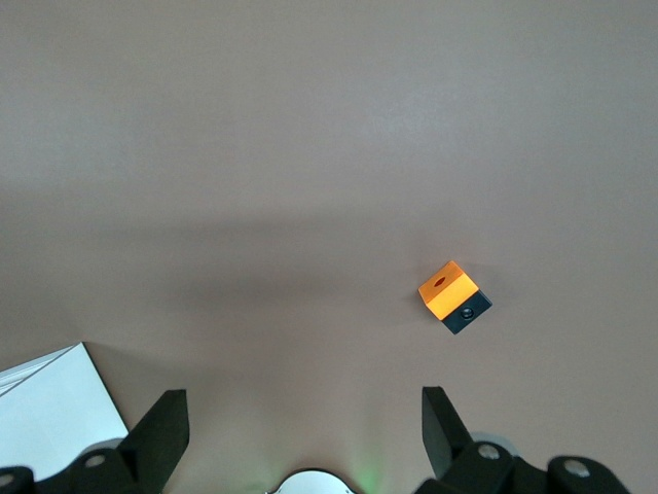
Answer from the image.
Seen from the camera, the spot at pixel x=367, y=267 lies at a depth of 64 cm.
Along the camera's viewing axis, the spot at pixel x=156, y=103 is 60 cm out.
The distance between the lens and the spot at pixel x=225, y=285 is 66 cm.
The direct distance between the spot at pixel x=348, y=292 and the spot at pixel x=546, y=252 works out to 32 cm.
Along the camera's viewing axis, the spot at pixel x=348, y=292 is 65 cm out.
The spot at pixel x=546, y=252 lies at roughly 62 cm from the camera.
